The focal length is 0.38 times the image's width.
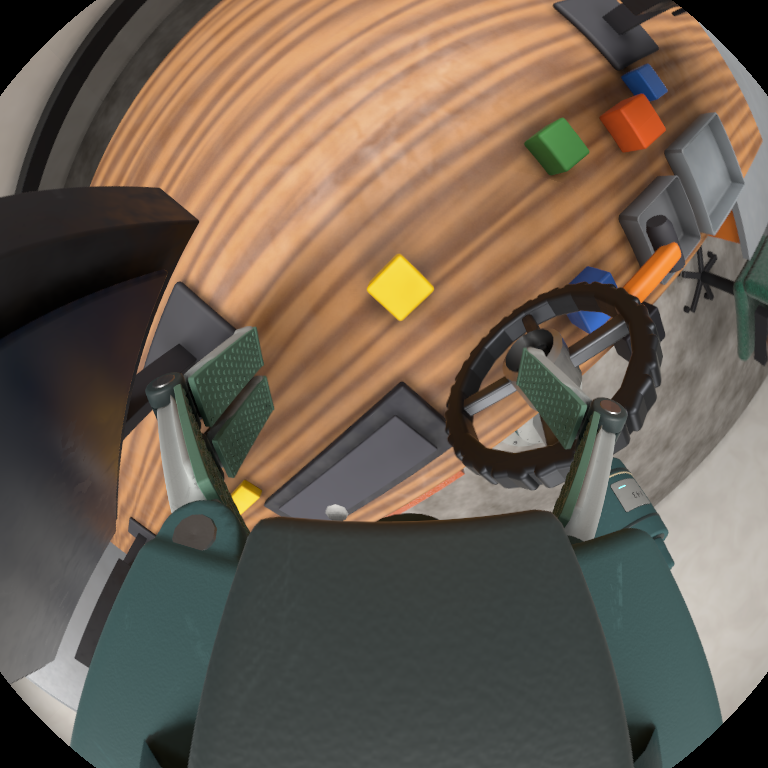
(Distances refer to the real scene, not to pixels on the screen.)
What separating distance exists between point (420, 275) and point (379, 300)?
0.057m

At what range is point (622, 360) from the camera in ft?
4.067

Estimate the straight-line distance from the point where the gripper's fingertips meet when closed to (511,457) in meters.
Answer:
0.124

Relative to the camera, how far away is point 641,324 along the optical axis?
0.168 m

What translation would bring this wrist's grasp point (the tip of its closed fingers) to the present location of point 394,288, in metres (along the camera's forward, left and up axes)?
(0.150, -0.007, 0.101)

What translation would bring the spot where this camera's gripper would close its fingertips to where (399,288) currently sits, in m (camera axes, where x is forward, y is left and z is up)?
(0.150, -0.013, 0.101)

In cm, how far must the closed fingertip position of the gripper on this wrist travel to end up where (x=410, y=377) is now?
26.5

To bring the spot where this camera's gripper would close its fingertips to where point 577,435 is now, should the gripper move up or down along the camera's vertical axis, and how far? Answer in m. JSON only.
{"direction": "down", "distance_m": 0.037}

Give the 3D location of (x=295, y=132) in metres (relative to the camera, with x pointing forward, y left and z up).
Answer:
(0.265, 0.116, 0.329)

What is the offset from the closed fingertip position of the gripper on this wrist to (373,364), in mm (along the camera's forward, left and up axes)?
(254, 21, 19)

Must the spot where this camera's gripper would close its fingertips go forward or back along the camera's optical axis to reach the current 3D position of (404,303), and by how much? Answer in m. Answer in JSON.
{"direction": "forward", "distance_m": 0.159}

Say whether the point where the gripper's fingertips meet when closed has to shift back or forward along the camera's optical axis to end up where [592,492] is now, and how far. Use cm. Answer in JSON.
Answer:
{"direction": "back", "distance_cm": 10.1}

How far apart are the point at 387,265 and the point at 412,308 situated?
60mm

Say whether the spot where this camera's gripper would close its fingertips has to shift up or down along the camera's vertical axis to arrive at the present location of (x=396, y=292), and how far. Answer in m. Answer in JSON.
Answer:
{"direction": "up", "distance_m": 0.097}

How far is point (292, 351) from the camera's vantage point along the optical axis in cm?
42.0

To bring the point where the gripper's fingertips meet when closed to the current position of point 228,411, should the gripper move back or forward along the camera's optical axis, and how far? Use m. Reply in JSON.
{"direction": "back", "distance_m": 0.034}

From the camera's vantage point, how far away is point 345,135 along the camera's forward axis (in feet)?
0.887

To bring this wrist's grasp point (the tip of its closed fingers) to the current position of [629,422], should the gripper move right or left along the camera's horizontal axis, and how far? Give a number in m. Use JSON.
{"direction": "right", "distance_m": 0.167}

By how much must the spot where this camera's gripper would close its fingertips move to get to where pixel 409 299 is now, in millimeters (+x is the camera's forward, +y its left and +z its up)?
(156, -25, 90)

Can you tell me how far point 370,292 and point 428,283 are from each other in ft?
0.227
